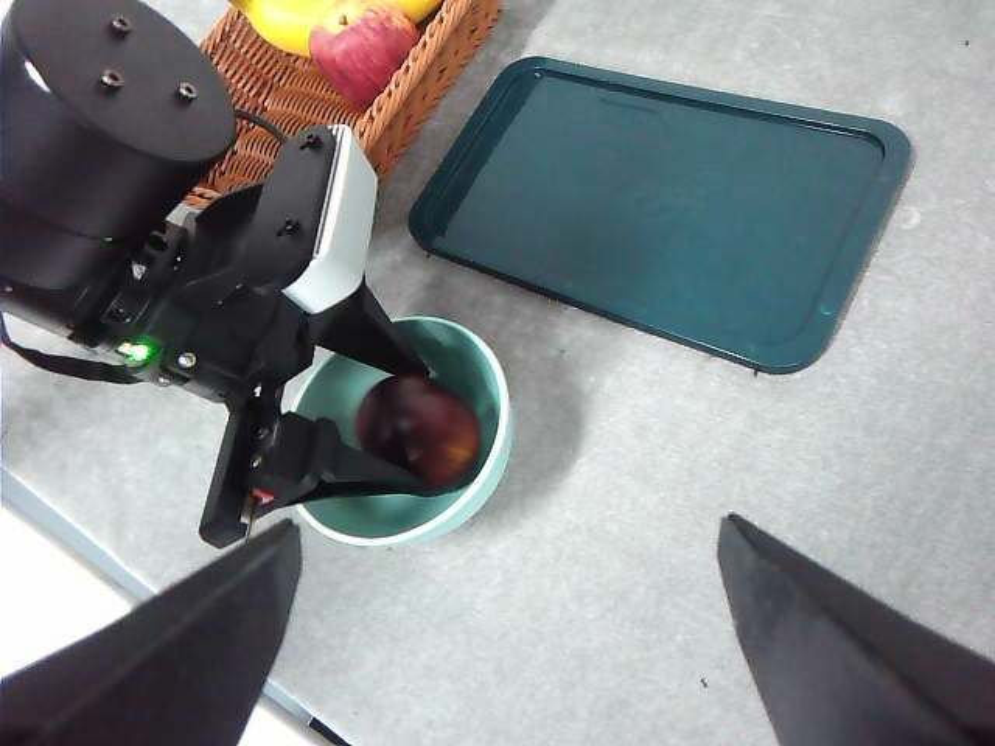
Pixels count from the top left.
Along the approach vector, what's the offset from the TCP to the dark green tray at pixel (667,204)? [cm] 31.6
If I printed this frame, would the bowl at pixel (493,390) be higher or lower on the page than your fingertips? Higher.
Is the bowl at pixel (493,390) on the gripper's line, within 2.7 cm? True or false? False.
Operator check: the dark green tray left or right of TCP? right
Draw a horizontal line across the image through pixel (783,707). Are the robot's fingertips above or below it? Above.
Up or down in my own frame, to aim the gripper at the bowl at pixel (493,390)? down
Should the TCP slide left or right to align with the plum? left
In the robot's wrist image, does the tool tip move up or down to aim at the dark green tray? up
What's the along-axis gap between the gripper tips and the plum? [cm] 19.3
